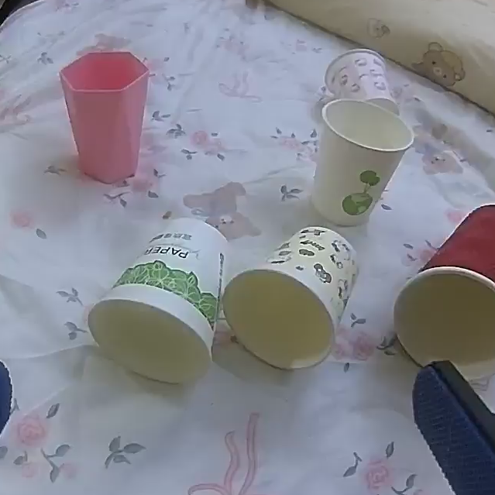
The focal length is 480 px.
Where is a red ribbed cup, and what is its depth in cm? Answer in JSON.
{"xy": [472, 291], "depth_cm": 24.1}
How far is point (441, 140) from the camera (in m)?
0.453
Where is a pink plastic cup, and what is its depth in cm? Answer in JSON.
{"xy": [105, 117], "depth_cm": 33.8}
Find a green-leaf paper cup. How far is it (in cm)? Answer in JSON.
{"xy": [162, 299], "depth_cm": 23.6}
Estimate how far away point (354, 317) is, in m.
0.309
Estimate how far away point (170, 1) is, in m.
0.637
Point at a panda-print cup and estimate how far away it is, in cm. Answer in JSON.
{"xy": [293, 299], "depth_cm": 24.9}
